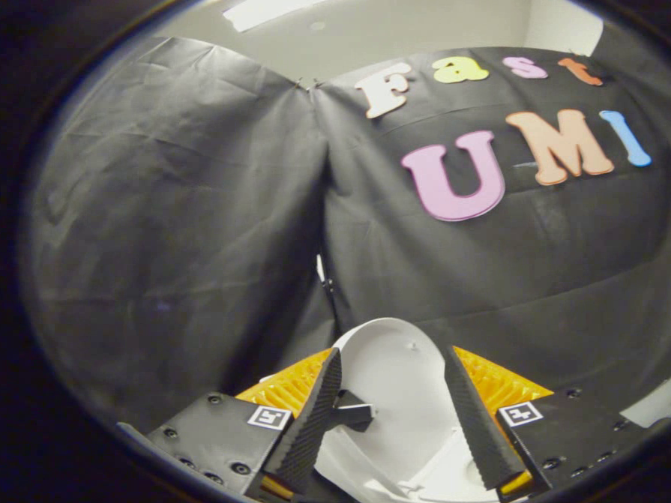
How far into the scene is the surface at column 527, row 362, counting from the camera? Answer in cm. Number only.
45.0
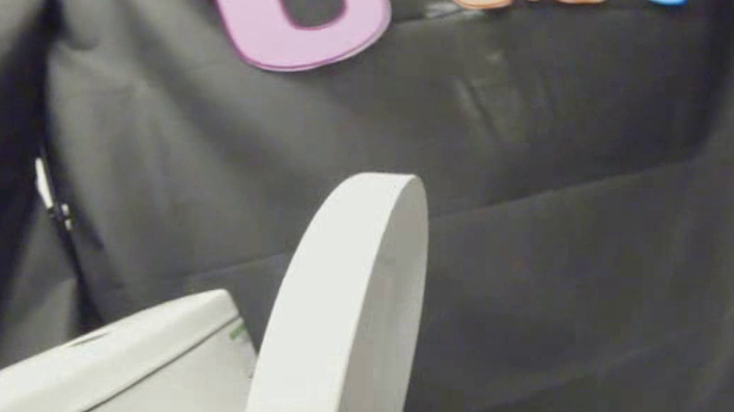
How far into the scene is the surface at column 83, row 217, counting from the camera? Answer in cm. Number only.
60.7
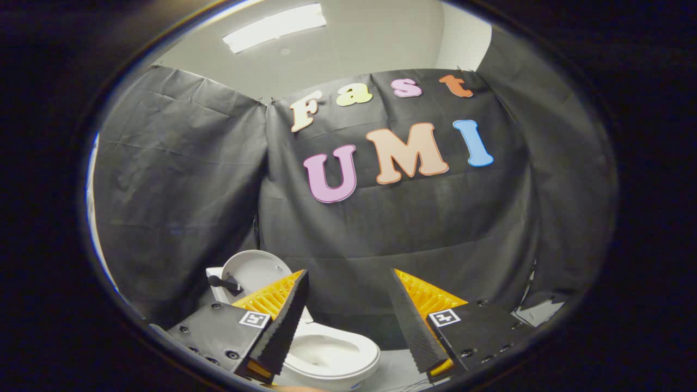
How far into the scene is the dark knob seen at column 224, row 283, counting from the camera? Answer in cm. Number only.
38.7
